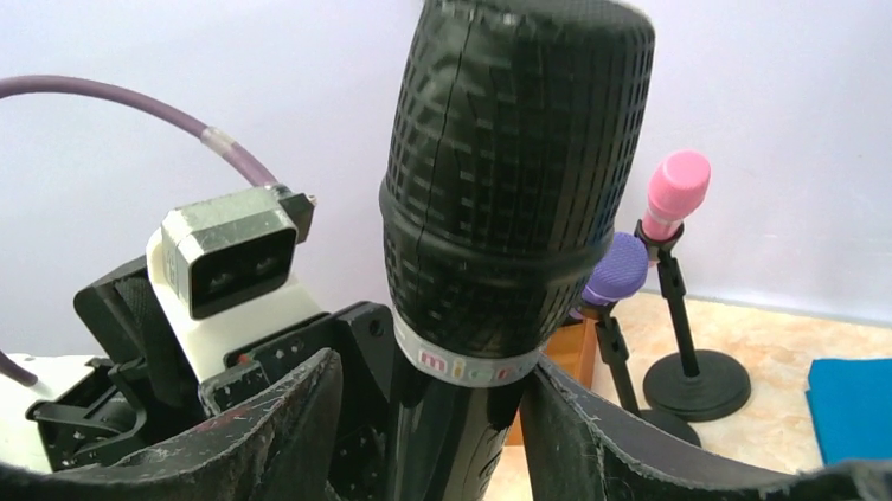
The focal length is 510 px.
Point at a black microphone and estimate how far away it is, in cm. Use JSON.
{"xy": [525, 85], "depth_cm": 7.1}
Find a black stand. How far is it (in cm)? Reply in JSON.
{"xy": [695, 385], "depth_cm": 56.7}
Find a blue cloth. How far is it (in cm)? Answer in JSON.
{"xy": [877, 397], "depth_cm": 46.1}
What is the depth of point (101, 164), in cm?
61.6
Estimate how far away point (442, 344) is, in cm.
10.2
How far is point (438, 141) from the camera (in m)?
0.078
